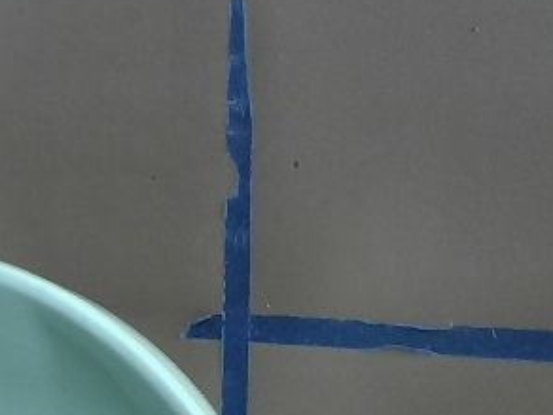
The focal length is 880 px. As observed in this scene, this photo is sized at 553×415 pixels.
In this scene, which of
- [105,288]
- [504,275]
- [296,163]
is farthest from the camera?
[105,288]

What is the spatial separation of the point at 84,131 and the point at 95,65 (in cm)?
2.6

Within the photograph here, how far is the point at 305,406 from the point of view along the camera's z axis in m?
0.308

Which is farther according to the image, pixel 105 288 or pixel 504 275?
pixel 105 288

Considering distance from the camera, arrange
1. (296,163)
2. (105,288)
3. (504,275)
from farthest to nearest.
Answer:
(105,288) > (296,163) > (504,275)

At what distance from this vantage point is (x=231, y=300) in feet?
1.039

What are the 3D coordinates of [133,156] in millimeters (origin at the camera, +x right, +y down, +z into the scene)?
(-54, -19, 329)

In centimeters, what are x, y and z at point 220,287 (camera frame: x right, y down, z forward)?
(-2.0, 2.9, 31.8)

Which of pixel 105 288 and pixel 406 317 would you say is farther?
pixel 105 288

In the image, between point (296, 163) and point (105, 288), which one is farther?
point (105, 288)

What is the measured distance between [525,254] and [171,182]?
126 millimetres

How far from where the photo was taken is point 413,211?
0.299 meters

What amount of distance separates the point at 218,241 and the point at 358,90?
0.243ft

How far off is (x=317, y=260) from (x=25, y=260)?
118 millimetres

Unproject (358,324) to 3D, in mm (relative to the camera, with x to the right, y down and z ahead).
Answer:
(28, 40, 304)

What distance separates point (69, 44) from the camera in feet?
1.110

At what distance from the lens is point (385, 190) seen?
302mm

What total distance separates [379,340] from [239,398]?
0.055m

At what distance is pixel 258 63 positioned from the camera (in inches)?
12.42

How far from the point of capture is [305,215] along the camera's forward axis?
310mm

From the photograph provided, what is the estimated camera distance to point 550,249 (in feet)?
0.942

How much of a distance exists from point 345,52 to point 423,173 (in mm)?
50

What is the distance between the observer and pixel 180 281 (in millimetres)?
322
